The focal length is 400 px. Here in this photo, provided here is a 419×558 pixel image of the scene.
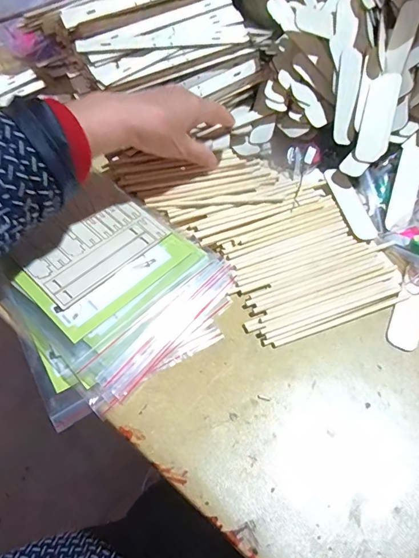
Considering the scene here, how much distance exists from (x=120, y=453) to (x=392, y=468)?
759mm

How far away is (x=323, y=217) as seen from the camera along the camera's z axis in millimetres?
440

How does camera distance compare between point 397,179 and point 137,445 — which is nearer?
point 137,445

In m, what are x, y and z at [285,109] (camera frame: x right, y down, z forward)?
(0.090, -0.202, 0.477)

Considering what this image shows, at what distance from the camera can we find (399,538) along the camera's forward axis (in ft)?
0.926

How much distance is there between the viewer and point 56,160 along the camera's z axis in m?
0.308

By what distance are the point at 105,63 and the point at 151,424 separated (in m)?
0.395

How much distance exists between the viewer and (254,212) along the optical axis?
434 millimetres

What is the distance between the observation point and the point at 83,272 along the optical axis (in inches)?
14.64

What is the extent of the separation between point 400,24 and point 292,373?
0.434m

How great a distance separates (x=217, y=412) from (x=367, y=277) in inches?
8.08

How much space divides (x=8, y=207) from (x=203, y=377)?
0.204 metres

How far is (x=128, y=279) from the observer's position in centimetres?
37.2

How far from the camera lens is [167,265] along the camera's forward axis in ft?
1.261

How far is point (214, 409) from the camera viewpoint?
0.330 m

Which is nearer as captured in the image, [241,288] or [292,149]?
[241,288]

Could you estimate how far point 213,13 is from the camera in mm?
499

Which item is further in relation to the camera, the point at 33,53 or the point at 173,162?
the point at 33,53

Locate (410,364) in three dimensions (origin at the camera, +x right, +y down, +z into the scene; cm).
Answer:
(18.0, 7.7, 35.9)

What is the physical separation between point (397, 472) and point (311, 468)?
0.065 meters

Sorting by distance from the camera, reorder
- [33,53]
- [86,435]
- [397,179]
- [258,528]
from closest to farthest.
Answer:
[258,528]
[397,179]
[33,53]
[86,435]

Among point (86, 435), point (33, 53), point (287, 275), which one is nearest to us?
point (287, 275)

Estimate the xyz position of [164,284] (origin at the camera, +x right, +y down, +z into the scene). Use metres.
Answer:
(-0.042, 0.006, 0.371)
